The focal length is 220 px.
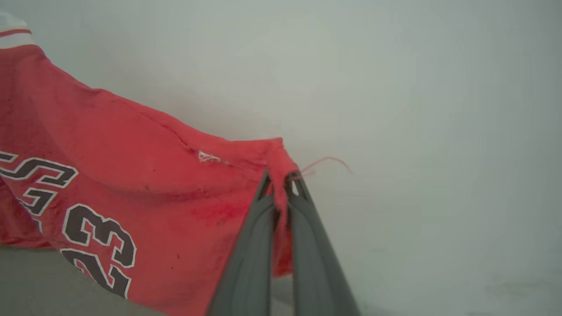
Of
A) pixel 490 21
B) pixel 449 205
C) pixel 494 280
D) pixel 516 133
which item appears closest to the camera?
pixel 490 21

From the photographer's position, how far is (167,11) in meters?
0.269

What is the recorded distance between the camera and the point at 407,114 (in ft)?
0.782

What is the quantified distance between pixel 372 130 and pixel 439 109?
7.0 centimetres

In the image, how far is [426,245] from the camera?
0.308 metres

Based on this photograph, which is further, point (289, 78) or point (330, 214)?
point (330, 214)

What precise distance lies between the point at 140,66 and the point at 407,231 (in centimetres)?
46.1

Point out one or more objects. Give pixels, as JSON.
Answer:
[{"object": "loose red thread", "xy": [328, 157]}]

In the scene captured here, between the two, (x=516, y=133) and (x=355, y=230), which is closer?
(x=516, y=133)

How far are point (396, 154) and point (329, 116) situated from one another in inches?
3.71

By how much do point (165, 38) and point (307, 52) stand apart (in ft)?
0.639

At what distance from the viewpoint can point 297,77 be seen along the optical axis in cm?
25.7

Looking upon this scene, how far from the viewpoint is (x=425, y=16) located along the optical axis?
19.5 cm

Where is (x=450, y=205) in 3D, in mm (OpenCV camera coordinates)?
(218, 64, 269)

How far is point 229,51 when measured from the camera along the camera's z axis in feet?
0.877

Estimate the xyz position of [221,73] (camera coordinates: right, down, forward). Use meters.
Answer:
(-0.078, -0.108, 0.284)

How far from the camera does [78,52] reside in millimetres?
343

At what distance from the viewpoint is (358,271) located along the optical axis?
0.375 meters
